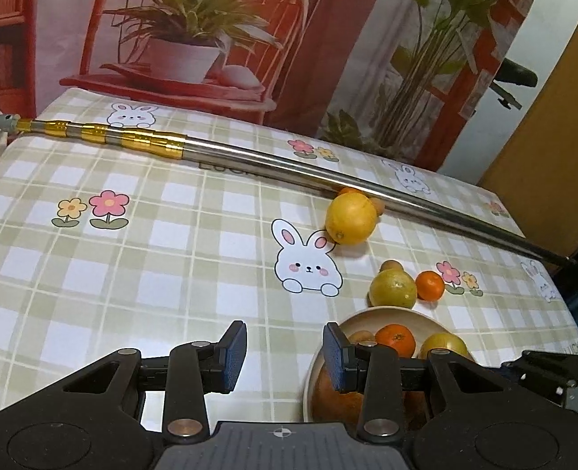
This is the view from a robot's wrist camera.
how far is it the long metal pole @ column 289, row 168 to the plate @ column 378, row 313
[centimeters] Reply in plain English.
The estimated distance from the plate @ column 378, row 313 to the long metal pole @ column 289, row 168 is 20.9 centimeters.

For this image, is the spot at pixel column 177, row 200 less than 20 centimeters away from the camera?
no

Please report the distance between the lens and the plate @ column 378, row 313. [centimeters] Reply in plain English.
Looking through the camera, the plate @ column 378, row 313 is about 28.3 centimeters away.

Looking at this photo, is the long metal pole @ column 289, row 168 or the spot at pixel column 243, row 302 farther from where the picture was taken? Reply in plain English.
Of the pair the long metal pole @ column 289, row 168 and the spot at pixel column 243, row 302, the one farther out is the long metal pole @ column 289, row 168.

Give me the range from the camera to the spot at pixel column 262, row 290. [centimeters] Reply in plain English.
The camera sees the spot at pixel column 262, row 290 at a depth of 29.1 centimeters.

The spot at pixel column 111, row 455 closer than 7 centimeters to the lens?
yes

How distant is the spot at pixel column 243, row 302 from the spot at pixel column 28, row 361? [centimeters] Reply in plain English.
The direct distance between the spot at pixel column 28, row 361 and the spot at pixel column 243, row 302 works out to 18.4 centimeters.

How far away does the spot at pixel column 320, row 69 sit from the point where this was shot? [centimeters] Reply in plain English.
The distance from the camera to the spot at pixel column 320, row 69 comes out to 64.2 centimeters.

